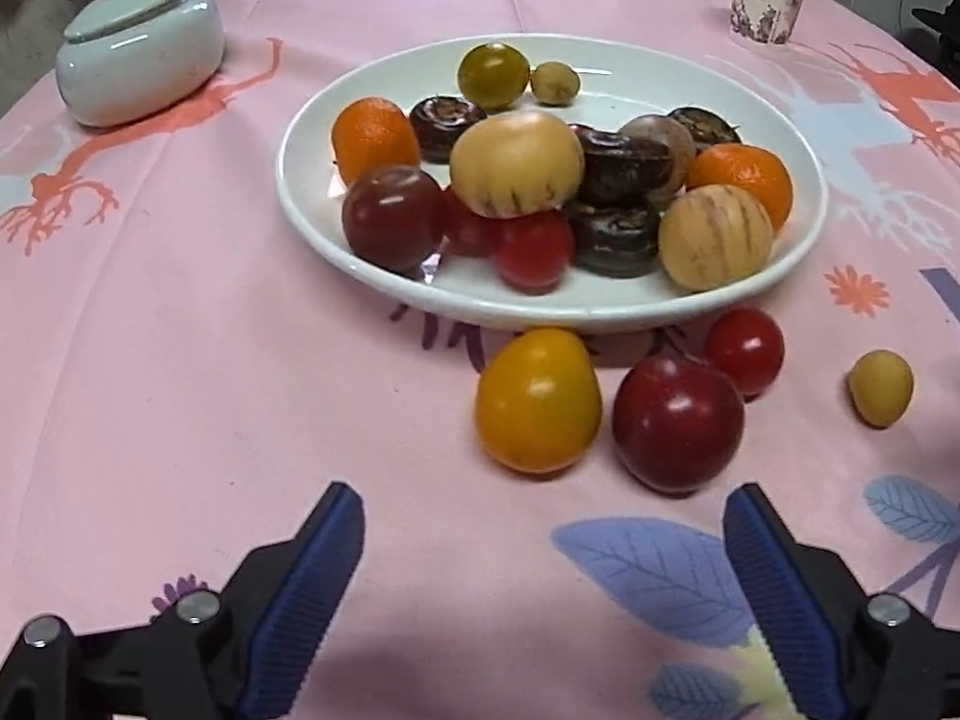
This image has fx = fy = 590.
Which is the smaller physical object here, the small tan fruit at pixel <879, 387> or the yellow tomato at pixel <539, 398>? -> The small tan fruit.
Horizontally speaking, does the small tan fruit at pixel <879, 387> need to move left or right to be in the middle of the image? -> Left.
With the small tan fruit at pixel <879, 387> as the goal, is the required motion of the yellow tomato at pixel <539, 398> to the left or to the right in the image? -> Right.
